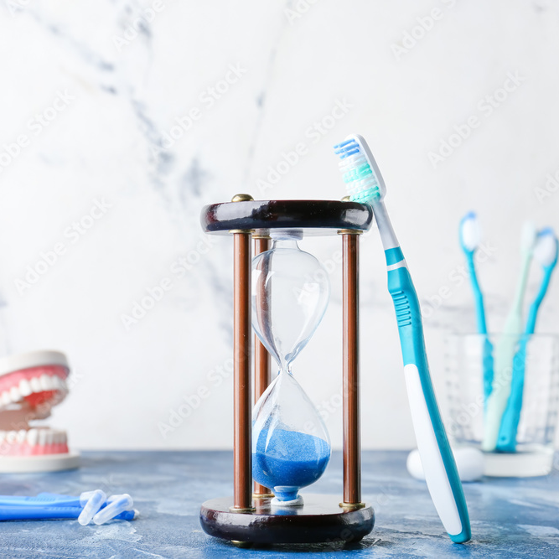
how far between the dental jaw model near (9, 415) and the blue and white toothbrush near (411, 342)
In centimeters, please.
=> 37.0 cm
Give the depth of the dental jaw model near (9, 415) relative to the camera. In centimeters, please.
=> 86.2 cm
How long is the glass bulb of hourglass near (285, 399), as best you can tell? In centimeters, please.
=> 12.1 cm
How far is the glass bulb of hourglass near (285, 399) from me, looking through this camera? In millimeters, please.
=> 576 mm
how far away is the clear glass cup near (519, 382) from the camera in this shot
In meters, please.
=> 0.792 m
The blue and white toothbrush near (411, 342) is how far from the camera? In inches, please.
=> 22.9 in
